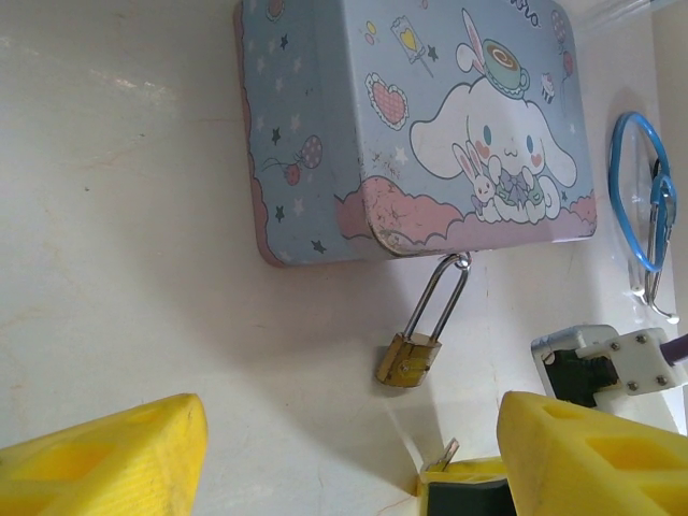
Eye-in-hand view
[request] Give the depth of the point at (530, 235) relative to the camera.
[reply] About 18.4 cm
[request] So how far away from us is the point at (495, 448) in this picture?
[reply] About 27.6 cm
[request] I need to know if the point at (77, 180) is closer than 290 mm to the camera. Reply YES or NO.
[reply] YES
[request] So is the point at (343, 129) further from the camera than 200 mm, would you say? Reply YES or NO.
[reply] NO
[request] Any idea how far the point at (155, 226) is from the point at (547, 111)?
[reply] About 18.8 cm
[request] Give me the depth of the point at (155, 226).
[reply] About 15.7 cm
